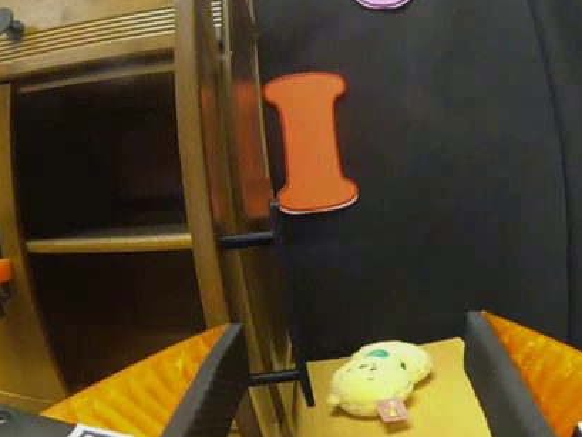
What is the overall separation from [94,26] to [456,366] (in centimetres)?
86.3

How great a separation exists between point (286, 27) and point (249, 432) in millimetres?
929

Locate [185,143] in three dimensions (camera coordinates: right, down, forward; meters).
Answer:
(-0.051, -0.039, 0.211)

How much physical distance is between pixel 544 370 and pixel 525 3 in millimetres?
1087

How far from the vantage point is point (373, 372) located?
68.8 cm

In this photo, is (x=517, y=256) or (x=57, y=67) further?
(x=517, y=256)

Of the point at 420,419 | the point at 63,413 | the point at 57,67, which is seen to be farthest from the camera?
the point at 420,419

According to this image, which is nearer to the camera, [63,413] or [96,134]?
[63,413]

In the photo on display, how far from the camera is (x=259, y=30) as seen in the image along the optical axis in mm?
930

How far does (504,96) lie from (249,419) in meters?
0.94

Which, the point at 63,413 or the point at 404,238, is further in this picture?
the point at 404,238

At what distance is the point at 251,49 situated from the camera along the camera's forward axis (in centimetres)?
74.6

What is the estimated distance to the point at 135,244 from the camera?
1.692ft

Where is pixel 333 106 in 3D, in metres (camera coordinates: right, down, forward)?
(0.091, -0.273, 0.947)

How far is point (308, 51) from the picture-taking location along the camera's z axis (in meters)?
0.93

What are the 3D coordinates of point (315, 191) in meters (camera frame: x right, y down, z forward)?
(0.052, -0.066, 0.986)

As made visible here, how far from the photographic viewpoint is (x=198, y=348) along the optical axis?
143 millimetres

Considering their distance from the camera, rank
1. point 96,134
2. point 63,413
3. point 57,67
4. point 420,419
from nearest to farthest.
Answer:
1. point 63,413
2. point 57,67
3. point 420,419
4. point 96,134

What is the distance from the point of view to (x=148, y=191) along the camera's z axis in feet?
2.74

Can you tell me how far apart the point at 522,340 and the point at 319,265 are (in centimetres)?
87.7

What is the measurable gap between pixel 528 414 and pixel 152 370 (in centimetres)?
10.1

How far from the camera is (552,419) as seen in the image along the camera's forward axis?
84 mm

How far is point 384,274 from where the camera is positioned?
98.3cm
